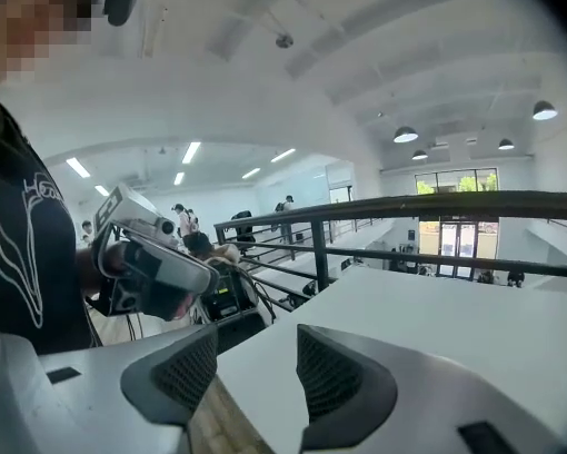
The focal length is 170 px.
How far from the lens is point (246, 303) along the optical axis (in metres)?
0.90

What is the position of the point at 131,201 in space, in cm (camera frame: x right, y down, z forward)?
(-17.5, -3.4, 15.0)

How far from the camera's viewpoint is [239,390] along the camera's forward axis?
0.642ft

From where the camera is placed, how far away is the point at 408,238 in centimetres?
648.8

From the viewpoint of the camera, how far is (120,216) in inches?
5.51

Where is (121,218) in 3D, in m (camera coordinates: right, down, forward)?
(-0.184, -0.015, 0.142)

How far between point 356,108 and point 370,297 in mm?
5286

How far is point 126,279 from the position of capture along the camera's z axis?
0.14 metres

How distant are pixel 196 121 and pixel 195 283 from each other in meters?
2.66

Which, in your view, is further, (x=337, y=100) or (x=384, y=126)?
(x=384, y=126)

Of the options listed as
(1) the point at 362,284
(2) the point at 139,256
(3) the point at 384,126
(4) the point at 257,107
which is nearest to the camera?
(2) the point at 139,256

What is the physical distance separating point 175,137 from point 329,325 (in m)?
2.55

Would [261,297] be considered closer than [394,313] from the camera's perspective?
No

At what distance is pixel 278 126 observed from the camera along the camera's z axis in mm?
3009

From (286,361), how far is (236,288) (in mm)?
741

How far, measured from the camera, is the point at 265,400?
179mm

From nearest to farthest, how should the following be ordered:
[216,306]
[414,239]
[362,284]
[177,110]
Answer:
[362,284] < [216,306] < [177,110] < [414,239]

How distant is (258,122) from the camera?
270.6 centimetres

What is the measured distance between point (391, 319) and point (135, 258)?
48.5 cm

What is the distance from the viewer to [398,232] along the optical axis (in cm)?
669.5

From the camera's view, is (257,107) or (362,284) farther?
(257,107)

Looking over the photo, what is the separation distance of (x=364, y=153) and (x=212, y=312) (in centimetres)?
623.2

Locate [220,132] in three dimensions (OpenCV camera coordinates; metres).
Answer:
(-0.902, -1.444, 2.281)
